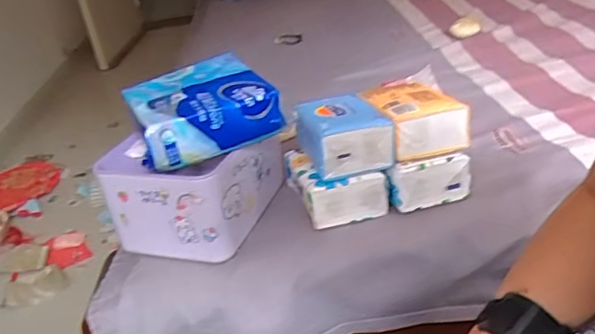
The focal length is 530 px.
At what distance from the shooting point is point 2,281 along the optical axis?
1.456 m

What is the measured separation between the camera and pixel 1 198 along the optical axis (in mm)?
1871

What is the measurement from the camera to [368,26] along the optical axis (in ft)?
4.482

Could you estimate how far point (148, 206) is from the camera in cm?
60.4

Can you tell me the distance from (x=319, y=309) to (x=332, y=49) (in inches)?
35.11

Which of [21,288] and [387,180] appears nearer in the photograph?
[387,180]

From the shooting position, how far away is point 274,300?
60.2 cm

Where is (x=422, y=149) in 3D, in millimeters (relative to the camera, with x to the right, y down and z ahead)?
(146, -20, 621)

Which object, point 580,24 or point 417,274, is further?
point 580,24

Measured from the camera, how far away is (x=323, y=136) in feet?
1.914

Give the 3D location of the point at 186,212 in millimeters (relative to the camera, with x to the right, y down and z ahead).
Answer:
(-123, 51, 589)

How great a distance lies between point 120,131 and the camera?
8.018 ft

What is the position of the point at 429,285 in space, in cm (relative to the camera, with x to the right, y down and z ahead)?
(15.5, 14.0, 62.5)

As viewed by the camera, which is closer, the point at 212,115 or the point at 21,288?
the point at 212,115

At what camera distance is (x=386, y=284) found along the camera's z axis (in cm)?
62.2

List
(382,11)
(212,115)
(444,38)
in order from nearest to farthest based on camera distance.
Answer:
(212,115) < (444,38) < (382,11)

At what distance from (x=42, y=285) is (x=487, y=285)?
1.197m

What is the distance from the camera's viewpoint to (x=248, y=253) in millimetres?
618

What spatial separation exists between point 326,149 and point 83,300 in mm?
1090

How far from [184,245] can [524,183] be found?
1.398 feet

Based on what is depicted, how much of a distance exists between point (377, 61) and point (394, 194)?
0.559m

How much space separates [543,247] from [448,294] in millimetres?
275

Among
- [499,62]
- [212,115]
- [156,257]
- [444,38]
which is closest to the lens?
[212,115]
